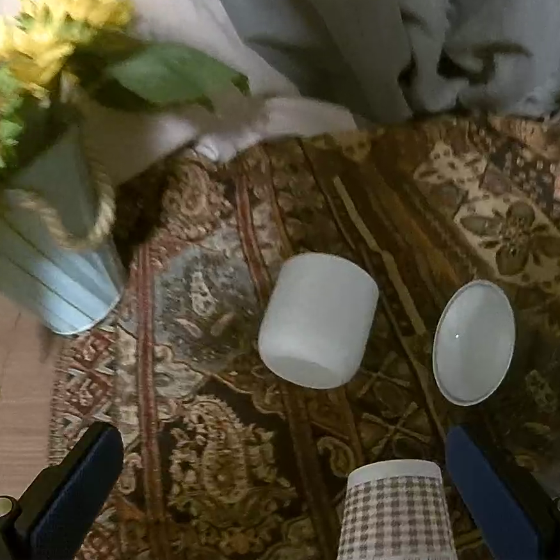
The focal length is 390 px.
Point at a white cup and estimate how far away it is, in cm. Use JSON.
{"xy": [319, 315], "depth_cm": 22.2}
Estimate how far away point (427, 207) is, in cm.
34.7
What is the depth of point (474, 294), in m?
0.22
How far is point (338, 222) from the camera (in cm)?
35.1
